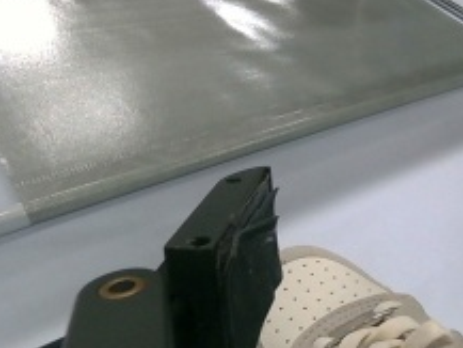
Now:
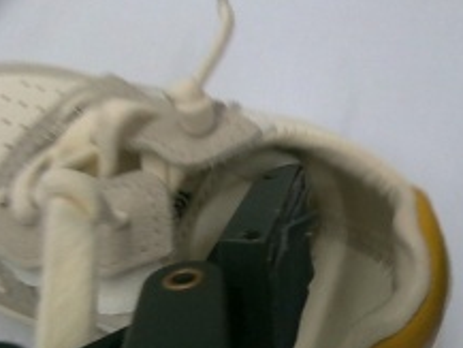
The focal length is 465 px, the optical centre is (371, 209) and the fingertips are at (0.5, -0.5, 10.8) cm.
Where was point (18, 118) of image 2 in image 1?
[338, 294]
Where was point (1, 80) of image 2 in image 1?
[335, 265]
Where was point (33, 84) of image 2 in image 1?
[353, 276]
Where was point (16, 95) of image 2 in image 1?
[341, 278]
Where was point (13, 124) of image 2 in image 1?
[335, 297]
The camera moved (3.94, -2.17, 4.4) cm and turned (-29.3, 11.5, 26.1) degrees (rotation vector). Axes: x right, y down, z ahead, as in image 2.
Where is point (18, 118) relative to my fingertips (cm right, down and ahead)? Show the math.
In image 1: (338, 294)
Lens distortion: small
Without the rotation = (338, 294) rotated by (29.3, -11.5, -26.1) degrees = (228, 86)
Parallax in x = 228 − 18 = 210 px
Pixels from centre = 228 − 371 = -143 px
Depth = (focal length × move right − pixels from centre × move ahead) ÷ parallax = (465 × 3.94 − (-143) × 4.4) ÷ 210 = (1832.1 − (-629.2)) ÷ 210 = 2461.3 ÷ 210 = 11.7 cm
Right of the camera = (x − centre x) × depth ÷ focal length = (18 − 371) × 11.7 ÷ 465 = -8.9 cm
Down from the camera = (y − centre y) × depth ÷ focal length = (118 − 209) × 11.7 ÷ 465 = -2.3 cm
From the fingertips = (right, down, depth) − fingertips = (-8.9, -2.3, 11.7) − (0.5, -0.5, 10.8) = (-9.4, -1.8, 0.9) cm
Between the fingers? no
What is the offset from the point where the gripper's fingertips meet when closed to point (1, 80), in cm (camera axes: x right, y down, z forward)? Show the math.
In image 1: (335, 265)
Lens distortion: small
Without the rotation = (335, 265) rotated by (29.3, -11.5, -26.1) degrees = (208, 58)
Parallax in x = 208 − 1 = 207 px
Pixels from centre = 208 − 371 = -163 px
Depth = (focal length × move right − pixels from centre × move ahead) ÷ parallax = (465 × 3.94 − (-163) × 4.4) ÷ 207 = (1832.1 − (-717.2)) ÷ 207 = 2549.3 ÷ 207 = 12.3 cm
Right of the camera = (x − centre x) × depth ÷ focal length = (1 − 371) × 12.3 ÷ 465 = -9.8 cm
Down from the camera = (y − centre y) × depth ÷ focal length = (80 − 209) × 12.3 ÷ 465 = -3.4 cm
From the fingertips = (right, down, depth) − fingertips = (-9.8, -3.4, 12.3) − (0.5, -0.5, 10.8) = (-10.3, -2.9, 1.5) cm
Between the fingers? no
